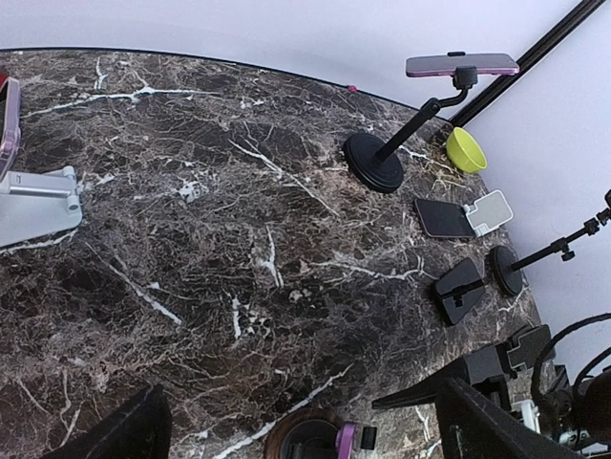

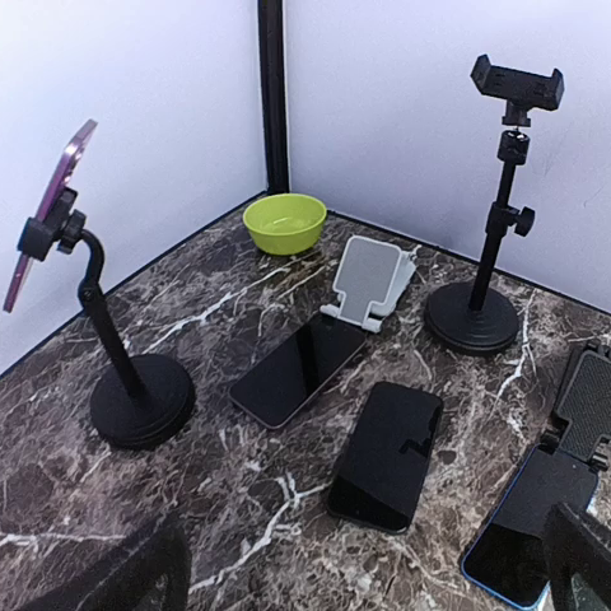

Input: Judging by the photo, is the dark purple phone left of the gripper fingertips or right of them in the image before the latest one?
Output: right
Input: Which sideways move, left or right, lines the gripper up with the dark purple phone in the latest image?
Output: left
